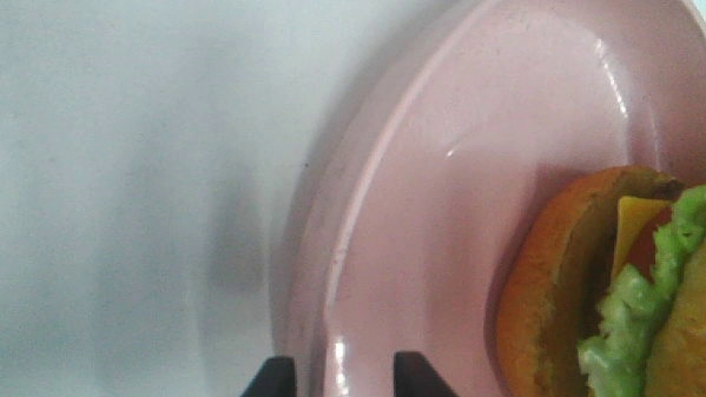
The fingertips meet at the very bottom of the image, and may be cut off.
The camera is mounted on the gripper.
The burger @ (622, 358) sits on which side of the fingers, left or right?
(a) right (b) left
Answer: (a)
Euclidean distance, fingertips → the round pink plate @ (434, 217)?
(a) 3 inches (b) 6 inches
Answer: (a)
